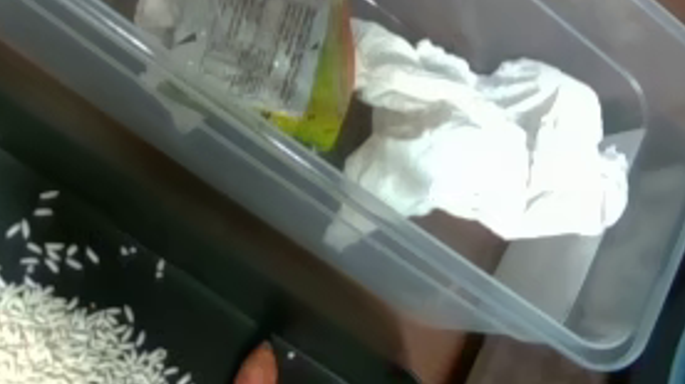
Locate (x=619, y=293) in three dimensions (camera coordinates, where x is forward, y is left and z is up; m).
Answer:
(0.298, -0.095, -0.035)

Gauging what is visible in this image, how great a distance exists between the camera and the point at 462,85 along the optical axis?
321 mm

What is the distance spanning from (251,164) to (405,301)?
0.102 metres

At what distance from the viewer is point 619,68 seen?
0.335 m

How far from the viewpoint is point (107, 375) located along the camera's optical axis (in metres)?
0.292

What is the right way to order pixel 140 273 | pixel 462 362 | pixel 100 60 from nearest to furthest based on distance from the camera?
1. pixel 100 60
2. pixel 140 273
3. pixel 462 362

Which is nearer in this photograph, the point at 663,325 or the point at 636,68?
the point at 636,68

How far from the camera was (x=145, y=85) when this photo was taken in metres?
0.257

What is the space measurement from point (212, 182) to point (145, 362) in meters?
0.075

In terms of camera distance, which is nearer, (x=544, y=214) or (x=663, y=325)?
(x=544, y=214)

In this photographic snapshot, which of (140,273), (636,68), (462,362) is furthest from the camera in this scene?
(462,362)

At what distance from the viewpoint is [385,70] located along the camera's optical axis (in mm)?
324

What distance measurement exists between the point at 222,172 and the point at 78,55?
2.73 inches

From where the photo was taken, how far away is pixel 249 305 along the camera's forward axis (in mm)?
318

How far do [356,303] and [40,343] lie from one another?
0.129 metres

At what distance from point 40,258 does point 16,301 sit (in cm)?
1.8

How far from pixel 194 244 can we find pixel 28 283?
64 mm

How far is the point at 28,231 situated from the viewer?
28.7cm

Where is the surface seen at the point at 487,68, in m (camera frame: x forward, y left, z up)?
(0.355, -0.060, 0.053)

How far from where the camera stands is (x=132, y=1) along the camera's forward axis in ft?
1.052

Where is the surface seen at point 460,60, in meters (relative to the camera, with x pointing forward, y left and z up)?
(0.340, -0.047, 0.054)

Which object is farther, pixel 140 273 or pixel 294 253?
pixel 294 253

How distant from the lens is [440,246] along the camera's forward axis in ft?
0.835
